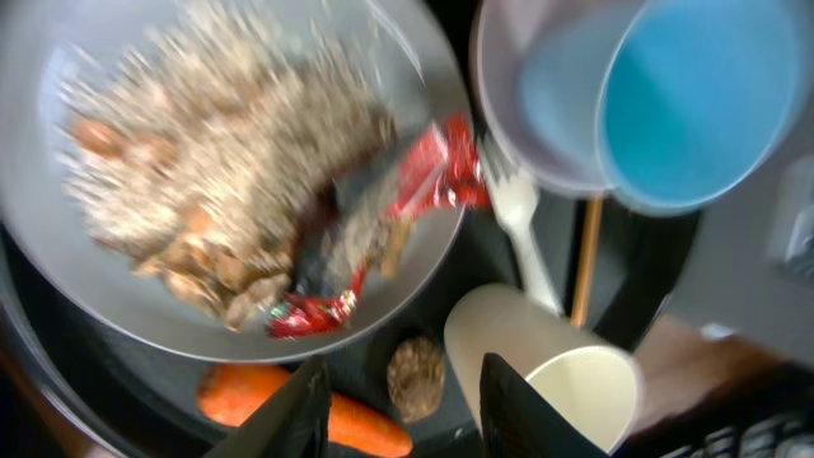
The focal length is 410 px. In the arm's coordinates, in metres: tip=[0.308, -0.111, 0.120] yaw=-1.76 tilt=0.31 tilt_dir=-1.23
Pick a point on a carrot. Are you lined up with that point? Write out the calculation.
Carrot: pixel (238, 386)
Spot straight below the gripper: (353, 256)
Gap right in the picture ≈ -0.053 m
Gap up in the picture ≈ -0.066 m
Picture right, in the arm's axes = (cos(yaw), sin(yaw)) = (cos(-1.76), sin(-1.76)) = (-0.188, -0.982)
Picture up, in the arm's axes = (-sin(yaw), cos(yaw)) = (0.982, -0.188)
Move = gap right × picture right + gap up × picture up = -0.053 × (-0.188, -0.982) + (-0.066) × (0.982, -0.188) = (-0.055, 0.064) m
Goal = tip + move = (0.308, -0.111) + (-0.055, 0.064) = (0.253, -0.047) m
Length of the move = √((-0.055)² + 0.064²) = 0.084 m
Lined up (within 0.02 m)? 0.084 ≥ 0.02, so no
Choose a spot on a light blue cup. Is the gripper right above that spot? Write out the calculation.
Light blue cup: pixel (665, 83)
Spot straight below the gripper: (353, 256)
Gap right in the picture ≈ 0.129 m
Gap up in the picture ≈ 0.069 m
Picture right, in the arm's axes = (cos(yaw), sin(yaw)) = (cos(-1.76), sin(-1.76)) = (-0.188, -0.982)
Picture up, in the arm's axes = (-sin(yaw), cos(yaw)) = (0.982, -0.188)
Move = gap right × picture right + gap up × picture up = 0.129 × (-0.188, -0.982) + 0.069 × (0.982, -0.188) = (0.044, -0.140) m
Goal = tip + move = (0.308, -0.111) + (0.044, -0.140) = (0.352, -0.251) m
Length of the move = √(0.044² + (-0.140)²) = 0.147 m
Lined up (within 0.02 m)? 0.147 ≥ 0.02, so no
